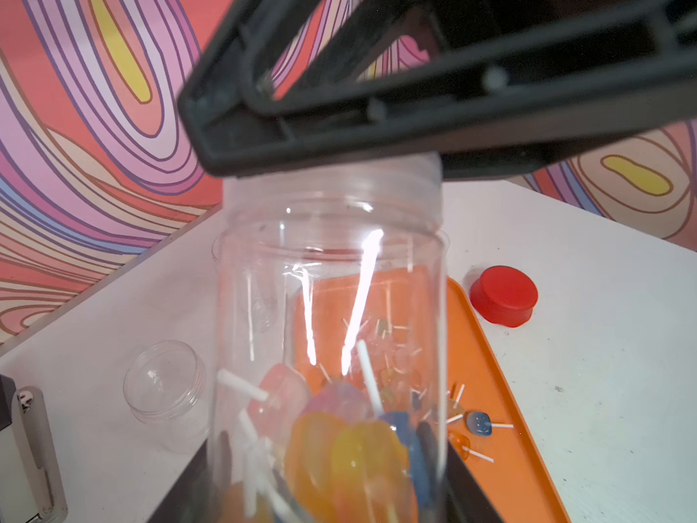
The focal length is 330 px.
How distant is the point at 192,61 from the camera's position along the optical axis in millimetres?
447

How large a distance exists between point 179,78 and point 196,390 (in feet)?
1.334

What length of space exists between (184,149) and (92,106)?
0.134 meters

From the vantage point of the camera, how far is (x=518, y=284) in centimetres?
42.8

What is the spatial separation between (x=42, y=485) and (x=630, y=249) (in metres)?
0.739

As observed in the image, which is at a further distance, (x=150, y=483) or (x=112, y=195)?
(x=112, y=195)

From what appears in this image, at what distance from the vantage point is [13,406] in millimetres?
273

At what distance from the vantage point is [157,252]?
472 millimetres

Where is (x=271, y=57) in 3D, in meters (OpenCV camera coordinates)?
(-0.018, -0.044, 0.075)

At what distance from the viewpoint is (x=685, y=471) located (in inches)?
13.15

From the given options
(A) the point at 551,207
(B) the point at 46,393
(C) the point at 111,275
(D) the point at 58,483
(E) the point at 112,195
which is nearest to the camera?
(D) the point at 58,483

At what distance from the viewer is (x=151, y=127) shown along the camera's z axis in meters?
0.434

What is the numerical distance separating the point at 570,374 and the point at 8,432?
56.0 cm

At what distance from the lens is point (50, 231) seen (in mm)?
379

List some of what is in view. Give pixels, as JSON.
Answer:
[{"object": "clear jar", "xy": [330, 293]}]

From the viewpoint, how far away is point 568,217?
0.562 meters

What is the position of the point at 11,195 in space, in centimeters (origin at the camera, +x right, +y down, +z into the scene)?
(-39.2, -7.3, 33.2)

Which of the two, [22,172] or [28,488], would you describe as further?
[22,172]
